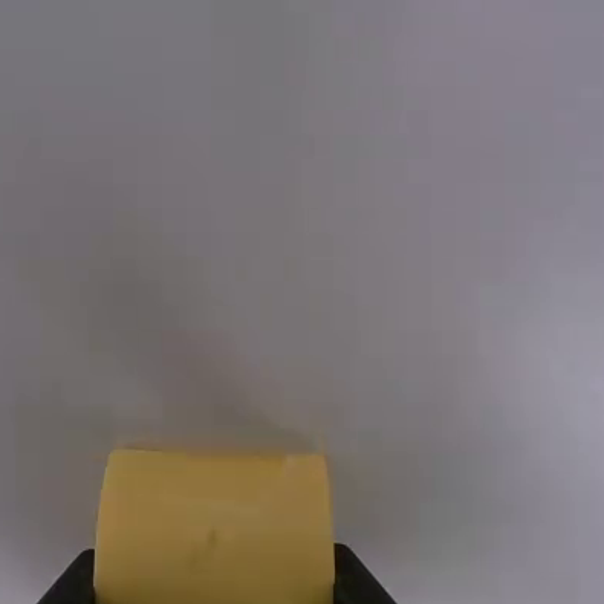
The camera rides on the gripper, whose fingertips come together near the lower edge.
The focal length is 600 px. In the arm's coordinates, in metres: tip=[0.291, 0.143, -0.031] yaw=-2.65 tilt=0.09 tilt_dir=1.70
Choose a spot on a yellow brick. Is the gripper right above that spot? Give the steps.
Yellow brick: pixel (214, 523)
Going straight down, the gripper lands at: (217, 581)
Gap right in the picture ≈ 0.000 m
Gap up in the picture ≈ 0.019 m
Picture right, in the arm's axes = (cos(yaw), sin(yaw)) = (cos(-2.65), sin(-2.65)) = (-0.882, -0.472)
Picture up, in the arm's axes = (-sin(yaw), cos(yaw)) = (0.472, -0.882)
Move = gap right * picture right + gap up * picture up = 0.000 * (-0.882, -0.472) + 0.019 * (0.472, -0.882) = (0.009, -0.017) m
Goal = tip + move = (0.291, 0.143) + (0.009, -0.017) = (0.300, 0.126) m
Length of the move = sqrt(0.009^2 + (-0.017)^2) = 0.019 m
Lined up (within 0.02 m)? 0.019 < 0.02, so yes
